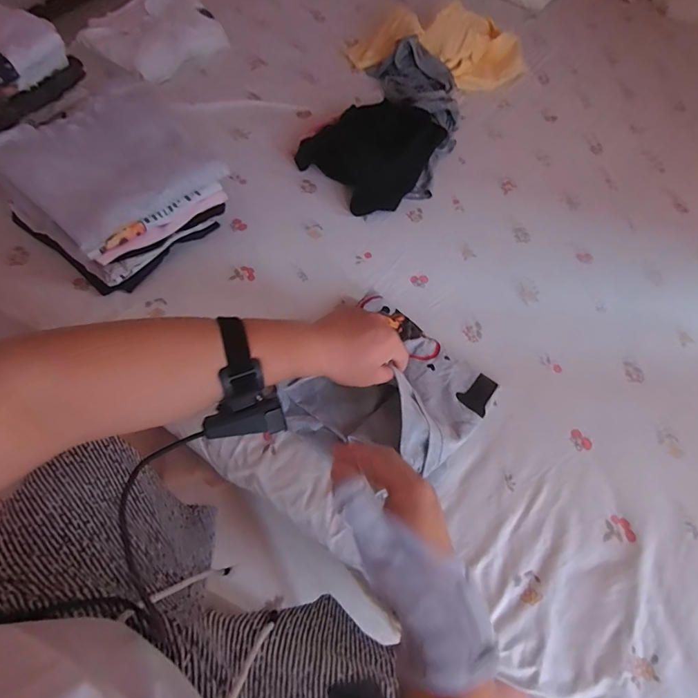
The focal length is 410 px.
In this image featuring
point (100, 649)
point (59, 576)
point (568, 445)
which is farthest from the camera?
point (568, 445)

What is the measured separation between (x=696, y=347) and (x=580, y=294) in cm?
17.1

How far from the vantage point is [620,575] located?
0.453 m

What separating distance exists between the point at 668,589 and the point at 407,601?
362mm

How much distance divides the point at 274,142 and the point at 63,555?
0.694 meters

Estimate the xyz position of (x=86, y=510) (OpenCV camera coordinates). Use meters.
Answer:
(-0.300, 0.184, 0.473)

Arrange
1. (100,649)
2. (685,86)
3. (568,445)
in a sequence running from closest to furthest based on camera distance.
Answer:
(100,649) → (568,445) → (685,86)

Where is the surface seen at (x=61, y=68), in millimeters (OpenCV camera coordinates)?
(-461, -450, 667)

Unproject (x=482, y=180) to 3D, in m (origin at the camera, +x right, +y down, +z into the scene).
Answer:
(0.247, -0.314, 0.771)

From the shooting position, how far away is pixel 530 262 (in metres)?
0.684

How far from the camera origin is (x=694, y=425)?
540 millimetres

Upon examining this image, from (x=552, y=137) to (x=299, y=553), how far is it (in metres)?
1.105

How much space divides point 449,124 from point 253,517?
99.7 cm

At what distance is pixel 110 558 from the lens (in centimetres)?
44.4

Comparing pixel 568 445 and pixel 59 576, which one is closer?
pixel 59 576

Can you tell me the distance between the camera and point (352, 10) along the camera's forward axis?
97.2 centimetres

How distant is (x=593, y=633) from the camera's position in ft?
1.410

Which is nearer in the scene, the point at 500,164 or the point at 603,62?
the point at 500,164

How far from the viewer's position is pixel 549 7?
1025mm

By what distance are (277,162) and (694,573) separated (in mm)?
815

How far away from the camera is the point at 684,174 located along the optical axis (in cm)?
79.1

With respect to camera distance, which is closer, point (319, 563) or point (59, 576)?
point (59, 576)

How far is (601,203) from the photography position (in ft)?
2.476
